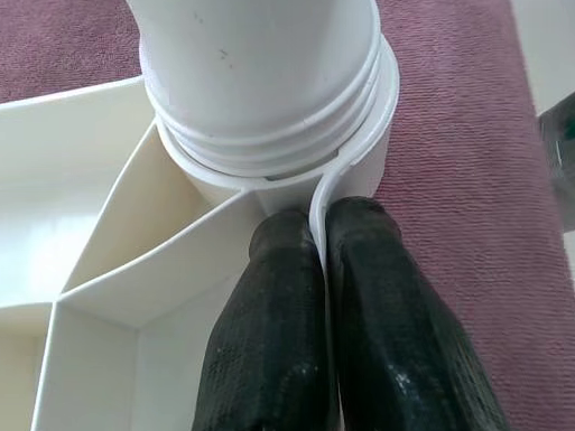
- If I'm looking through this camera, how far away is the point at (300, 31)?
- 2.8 inches
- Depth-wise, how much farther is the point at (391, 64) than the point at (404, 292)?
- 1.4 inches
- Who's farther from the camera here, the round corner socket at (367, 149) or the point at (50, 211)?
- the point at (50, 211)
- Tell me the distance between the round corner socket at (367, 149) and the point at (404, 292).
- 1.4 inches
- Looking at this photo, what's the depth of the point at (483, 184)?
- 6.2 inches
